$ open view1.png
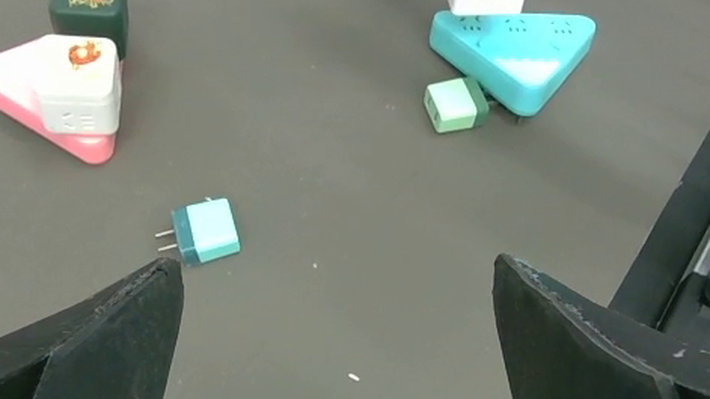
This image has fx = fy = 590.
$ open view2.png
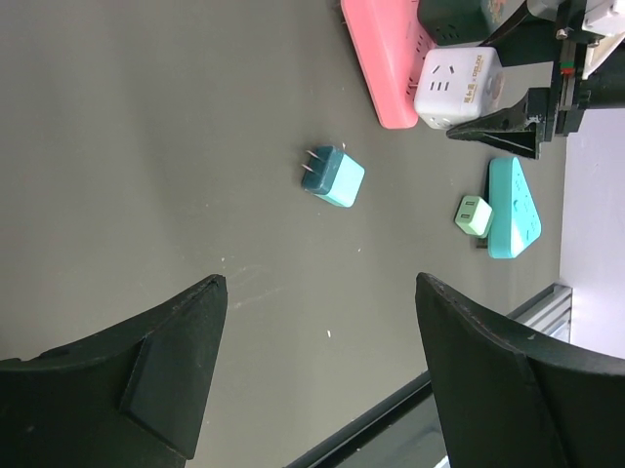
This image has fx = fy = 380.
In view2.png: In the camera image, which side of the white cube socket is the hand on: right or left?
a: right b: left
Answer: b: left
